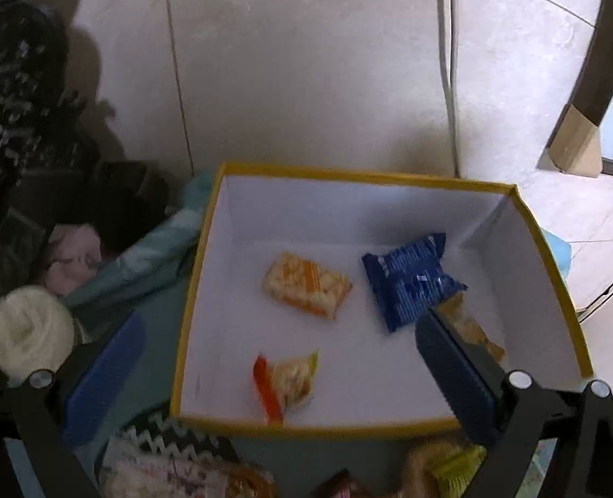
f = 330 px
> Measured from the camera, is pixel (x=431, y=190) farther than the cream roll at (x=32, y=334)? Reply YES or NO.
YES
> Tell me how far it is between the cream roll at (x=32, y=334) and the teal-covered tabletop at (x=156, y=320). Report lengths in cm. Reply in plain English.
14 centimeters or so.
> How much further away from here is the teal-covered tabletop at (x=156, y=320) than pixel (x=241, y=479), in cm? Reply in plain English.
Depth difference is 9 centimeters.
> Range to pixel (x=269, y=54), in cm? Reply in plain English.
Somewhere near 27 centimeters.
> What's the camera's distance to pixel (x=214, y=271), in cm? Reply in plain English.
Its depth is about 28 centimeters.
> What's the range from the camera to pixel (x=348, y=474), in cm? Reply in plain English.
Depth: 24 centimeters.
